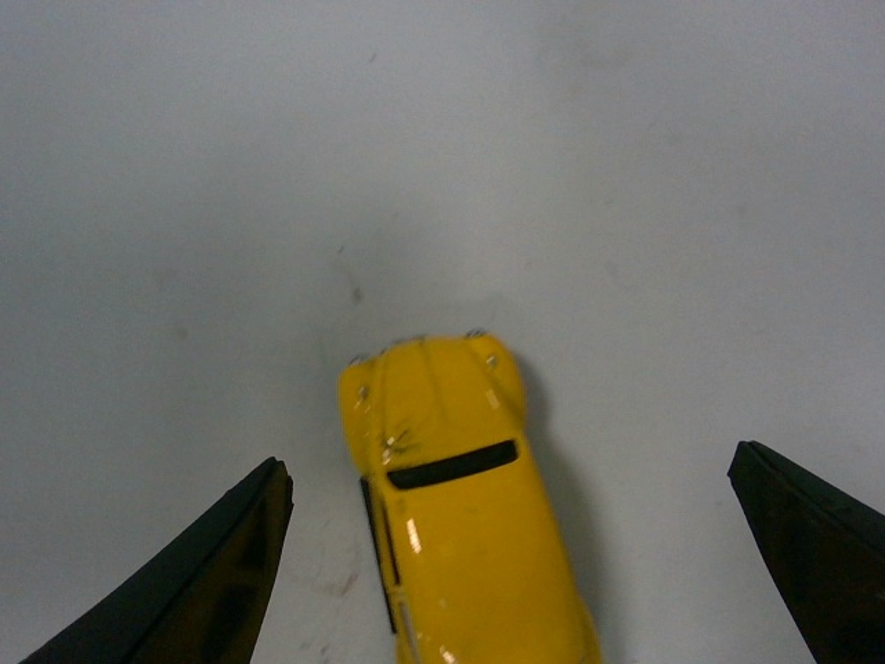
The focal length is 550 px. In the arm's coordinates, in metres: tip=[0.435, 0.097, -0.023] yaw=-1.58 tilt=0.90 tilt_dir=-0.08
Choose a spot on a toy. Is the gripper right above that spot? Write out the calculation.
Toy: pixel (477, 581)
Spot straight below the gripper: (466, 479)
Gap right in the picture: about 0.002 m
Gap up in the picture: about -0.022 m
Picture right, in the arm's axes = (cos(yaw), sin(yaw)) = (cos(-1.58), sin(-1.58)) = (-0.009, -1.000)
Picture up, in the arm's axes = (-sin(yaw), cos(yaw)) = (1.000, -0.009)
Move = gap right * picture right + gap up * picture up = 0.002 * (-0.009, -1.000) + (-0.022) * (1.000, -0.009) = (-0.022, -0.002) m
Target = tip + move = (0.435, 0.097) + (-0.022, -0.002) = (0.413, 0.095) m
Length of the move = sqrt((-0.022)^2 + (-0.002)^2) = 0.022 m
Lined up (within 0.02 m)? 0.022 >= 0.02, so no
